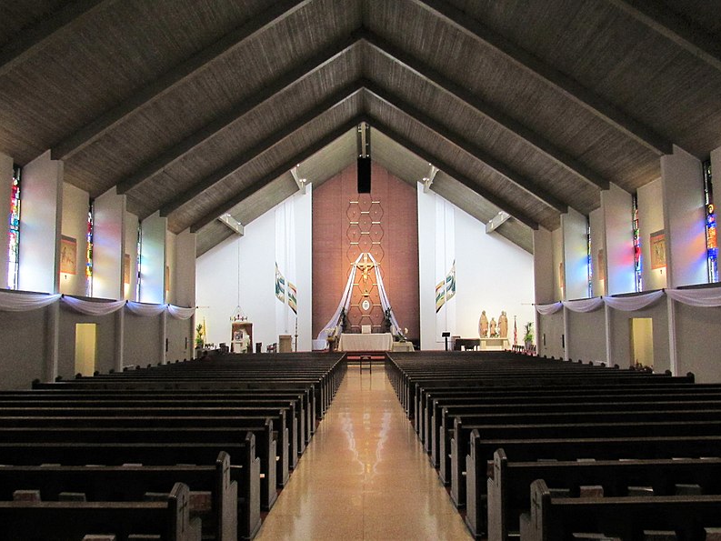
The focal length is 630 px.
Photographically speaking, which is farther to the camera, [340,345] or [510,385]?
[340,345]

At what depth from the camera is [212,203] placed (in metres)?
17.7

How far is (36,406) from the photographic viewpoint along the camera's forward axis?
19.3ft

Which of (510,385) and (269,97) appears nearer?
(510,385)

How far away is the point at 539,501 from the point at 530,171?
44.4 ft

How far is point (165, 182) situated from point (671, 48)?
35.0 ft

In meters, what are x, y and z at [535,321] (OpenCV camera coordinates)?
(5.14, 1.49, 18.49)

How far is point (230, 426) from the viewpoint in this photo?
4701 mm

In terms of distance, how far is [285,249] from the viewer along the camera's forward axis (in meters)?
24.1

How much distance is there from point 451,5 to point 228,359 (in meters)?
9.22

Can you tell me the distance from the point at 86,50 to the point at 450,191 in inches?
612

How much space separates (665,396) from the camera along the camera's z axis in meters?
5.91

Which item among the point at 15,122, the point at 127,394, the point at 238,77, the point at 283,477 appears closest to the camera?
the point at 283,477

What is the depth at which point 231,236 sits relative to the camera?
77.9ft

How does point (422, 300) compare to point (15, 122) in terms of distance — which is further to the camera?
point (422, 300)

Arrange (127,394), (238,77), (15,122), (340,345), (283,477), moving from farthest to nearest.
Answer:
(340,345) → (238,77) → (15,122) → (127,394) → (283,477)

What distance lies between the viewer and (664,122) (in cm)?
1016

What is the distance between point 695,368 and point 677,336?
64 centimetres

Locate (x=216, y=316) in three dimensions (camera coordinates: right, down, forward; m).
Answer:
(-5.29, 1.71, 23.29)

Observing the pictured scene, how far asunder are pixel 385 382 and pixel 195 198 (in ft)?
22.4

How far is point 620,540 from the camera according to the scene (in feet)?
7.43

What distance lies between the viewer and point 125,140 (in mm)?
11686

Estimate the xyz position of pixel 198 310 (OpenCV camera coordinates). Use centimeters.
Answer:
(-594, 147, 2321)
